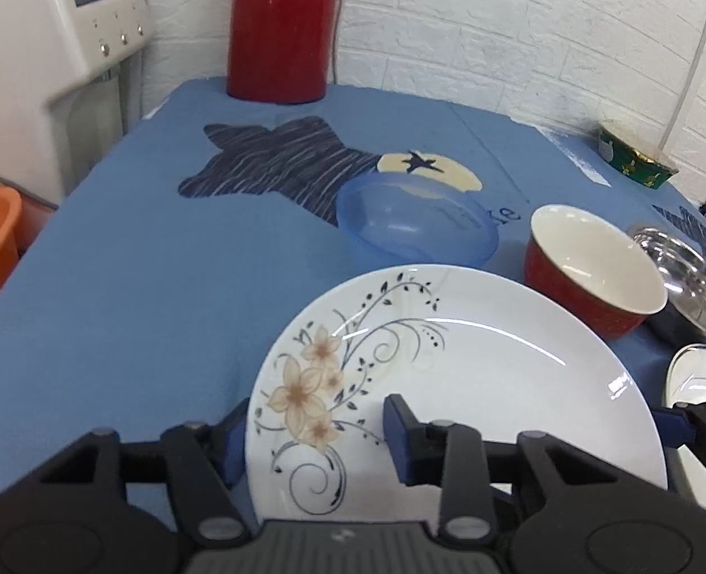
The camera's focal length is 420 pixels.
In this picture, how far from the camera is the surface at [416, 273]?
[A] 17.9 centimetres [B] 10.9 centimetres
[A]

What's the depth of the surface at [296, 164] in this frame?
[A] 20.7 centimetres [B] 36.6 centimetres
[B]

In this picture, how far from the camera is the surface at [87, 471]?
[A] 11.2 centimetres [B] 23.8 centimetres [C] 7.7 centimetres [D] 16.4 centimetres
[C]

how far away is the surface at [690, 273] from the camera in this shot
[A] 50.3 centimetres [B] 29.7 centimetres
[B]

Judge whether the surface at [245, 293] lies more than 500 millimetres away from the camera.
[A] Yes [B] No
[B]

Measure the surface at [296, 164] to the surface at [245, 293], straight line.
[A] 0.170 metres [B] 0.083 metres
[A]

